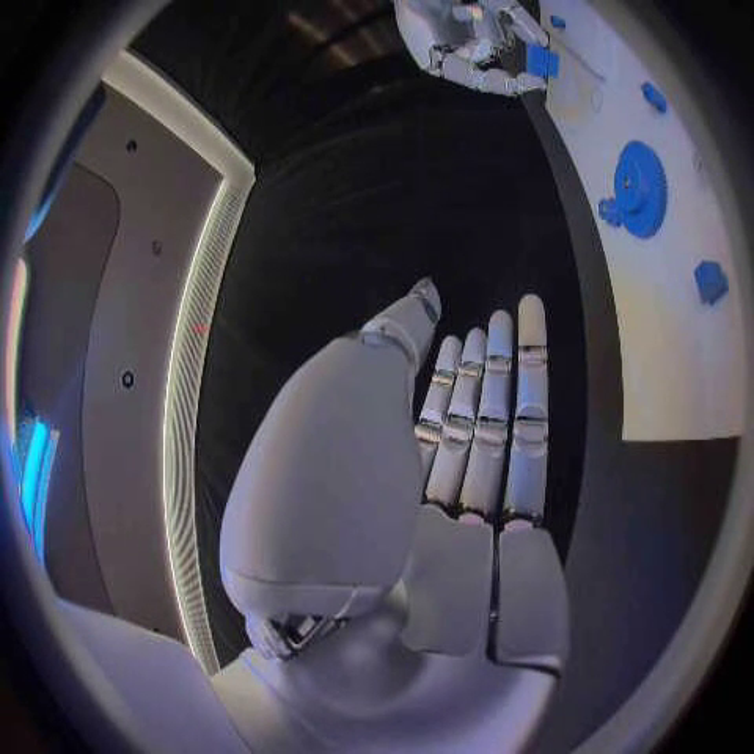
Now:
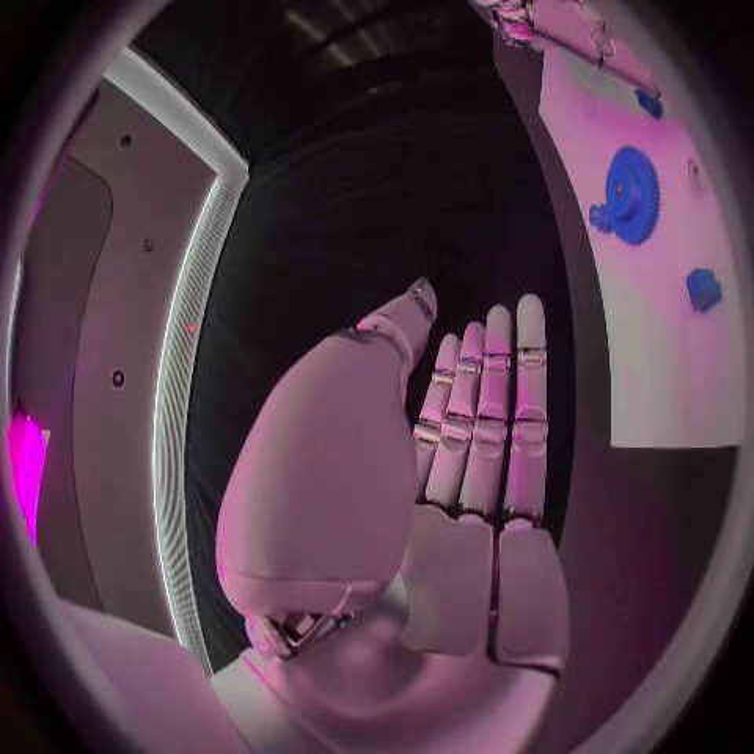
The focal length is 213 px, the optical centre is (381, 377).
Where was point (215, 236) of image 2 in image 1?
[223, 238]
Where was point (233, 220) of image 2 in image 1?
[240, 222]
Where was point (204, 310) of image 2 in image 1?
[214, 311]
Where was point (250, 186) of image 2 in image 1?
[257, 187]
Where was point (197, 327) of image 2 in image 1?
[206, 328]
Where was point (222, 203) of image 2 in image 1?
[229, 204]
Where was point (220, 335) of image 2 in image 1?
[229, 336]
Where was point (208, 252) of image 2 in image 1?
[215, 253]
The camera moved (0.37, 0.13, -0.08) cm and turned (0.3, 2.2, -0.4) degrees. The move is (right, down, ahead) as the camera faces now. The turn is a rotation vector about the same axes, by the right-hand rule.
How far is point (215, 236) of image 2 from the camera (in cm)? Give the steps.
Same point in image 1: (223, 238)
Lens distortion: too large to triangulate
Depth by eye ≈ 101.0 cm
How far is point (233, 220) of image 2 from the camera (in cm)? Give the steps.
Same point in image 1: (240, 222)
Lens distortion: too large to triangulate
Depth by eye ≈ 109.7 cm
